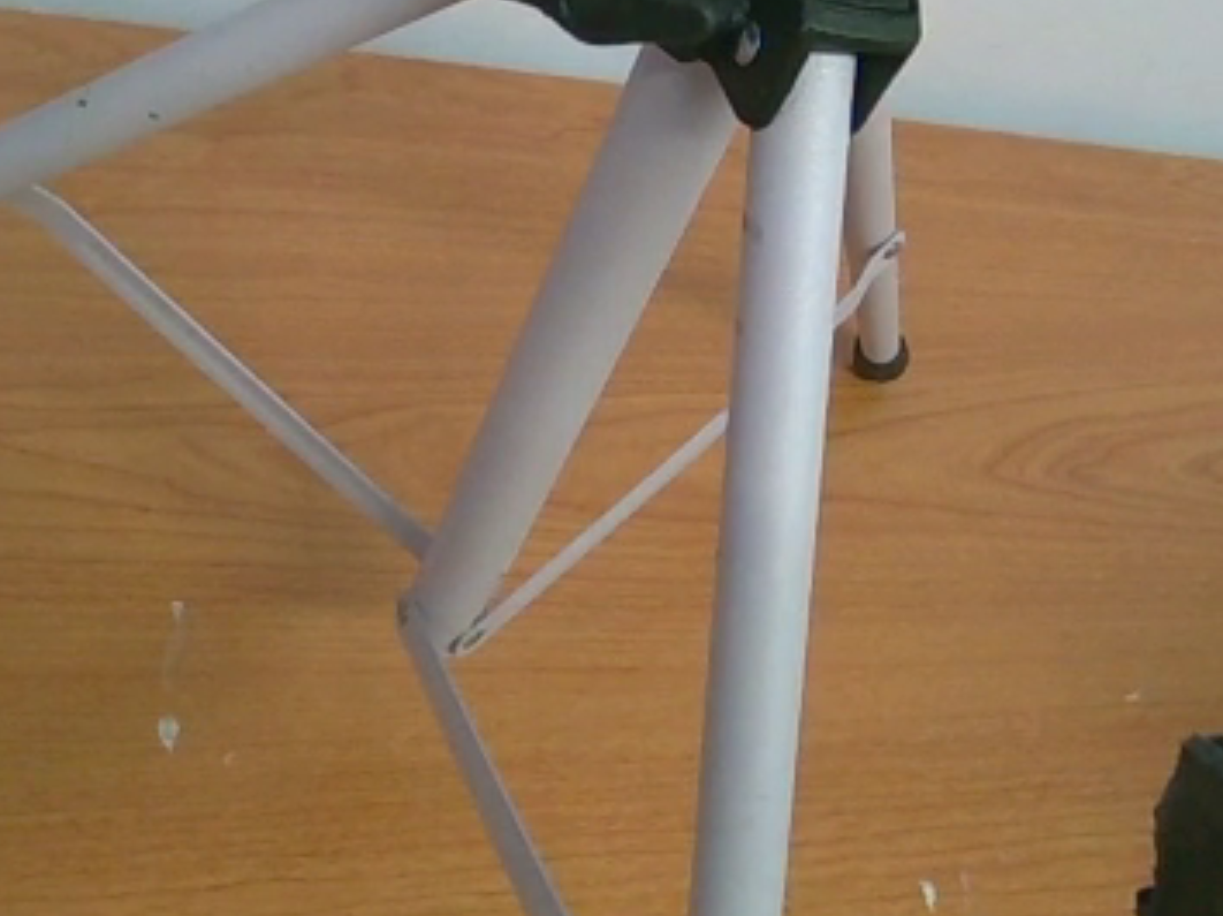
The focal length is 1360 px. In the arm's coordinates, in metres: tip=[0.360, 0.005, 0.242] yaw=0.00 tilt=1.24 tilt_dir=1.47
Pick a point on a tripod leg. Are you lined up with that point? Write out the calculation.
Tripod leg: pixel (785, 323)
Where the gripper would land, going straight down: below the image
Offset right in the image ≈ 0.043 m
Offset up in the image ≈ 0.085 m
Image right, in the arm's axes = (cos(yaw), sin(yaw)) = (cos(0.00), sin(0.00)) = (1.000, 0.000)
Image up, in the arm's axes = (-sin(yaw), cos(yaw)) = (0.000, 1.000)
Move = offset right × image right + offset up × image up = 0.043 × (1.000, 0.000) + 0.085 × (0.000, 1.000) = (0.043, 0.085) m
Goal = tip + move = (0.360, 0.005) + (0.043, 0.085) = (0.403, 0.090) m
Length of the move = √(0.043² + 0.085²) = 0.095 m
Lined up (within 0.02 m)? 0.095 ≥ 0.02, so no
